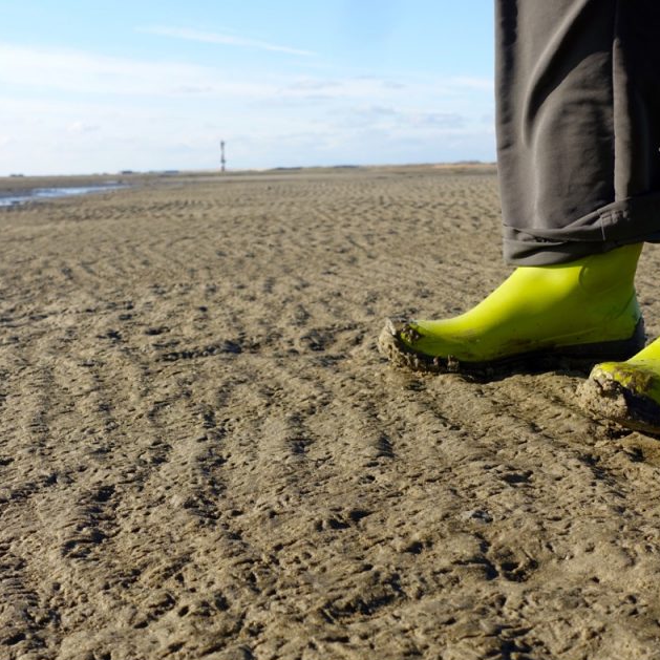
1. How far off is the yellow rubber boot seen at [531, 321] from whoever took this picture? Roughly is fine. Reply in plain English.
I'd say 1.6 m.
2. For this image, determine the depth of the rolled trouser cuff seen at [603, 230]. Roughly is fine. Reply in plain English.
The rolled trouser cuff seen at [603, 230] sits about 1.5 m away.
3. How far is the boot sole seen at [512, 361] from the spot at [634, 26]? Roughly is fine. Reply in plain English.
Close to 0.4 m.
